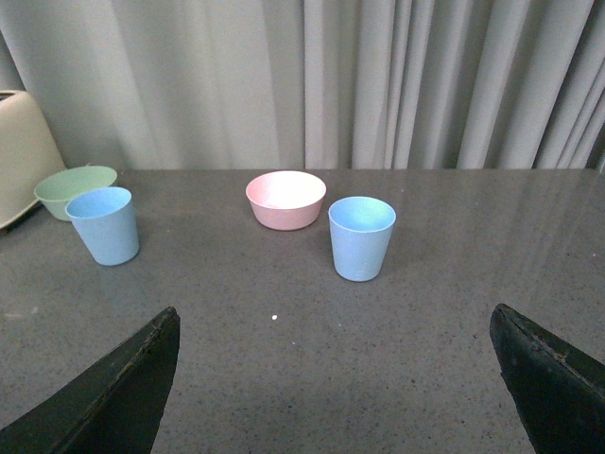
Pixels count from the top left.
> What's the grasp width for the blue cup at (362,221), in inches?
About 2.6 in
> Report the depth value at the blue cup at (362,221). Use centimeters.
About 47.8 cm
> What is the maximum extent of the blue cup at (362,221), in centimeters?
About 10.4 cm
